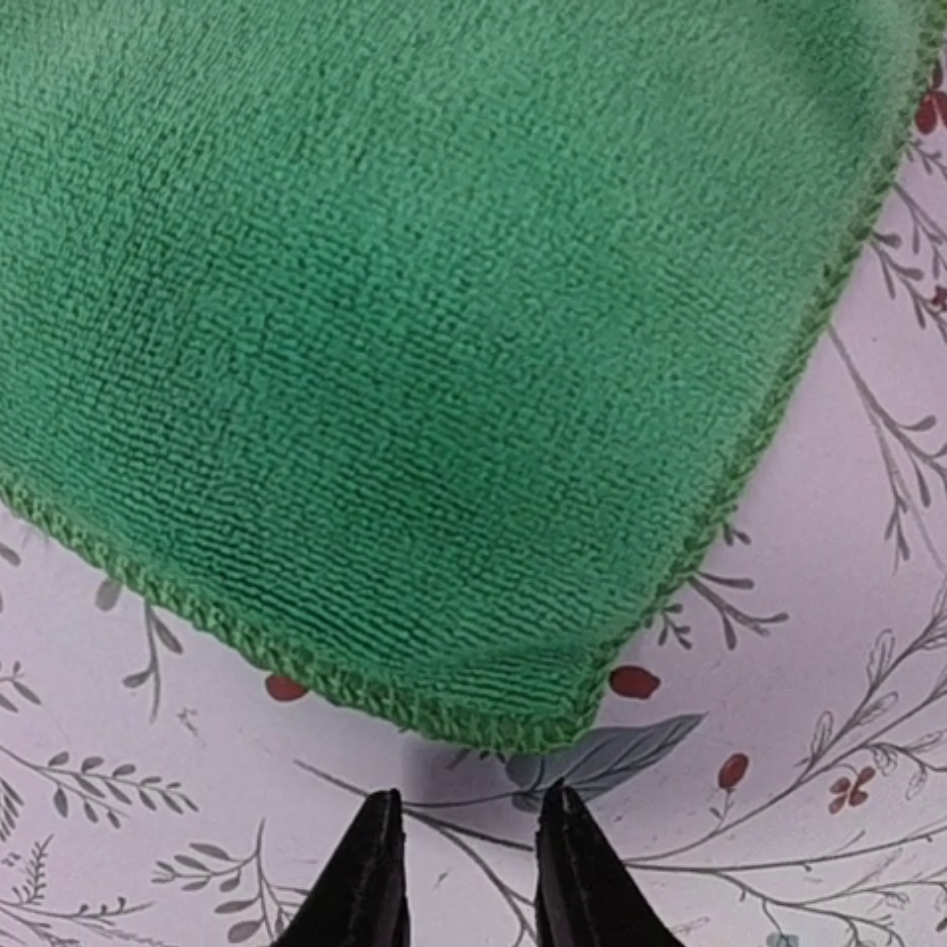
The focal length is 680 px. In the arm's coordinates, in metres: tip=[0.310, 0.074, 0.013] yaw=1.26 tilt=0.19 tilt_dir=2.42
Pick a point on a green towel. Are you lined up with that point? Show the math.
Green towel: at (387, 325)
Where the gripper would land: (467, 786)
Offset right in the image ≈ -0.008 m
Offset up in the image ≈ 0.072 m
Image right, in the arm's axes = (cos(yaw), sin(yaw)) = (cos(1.26), sin(1.26)) = (0.306, 0.952)
Image up, in the arm's axes = (-sin(yaw), cos(yaw)) = (-0.952, 0.306)
Move = offset right × image right + offset up × image up = -0.008 × (0.306, 0.952) + 0.072 × (-0.952, 0.306) = (-0.071, 0.014) m
Target = tip + move = (0.310, 0.074) + (-0.071, 0.014) = (0.239, 0.088) m
Distance to move = √((-0.071)² + 0.014²) = 0.072 m
Lined up (within 0.02 m)? 0.072 ≥ 0.02, so no
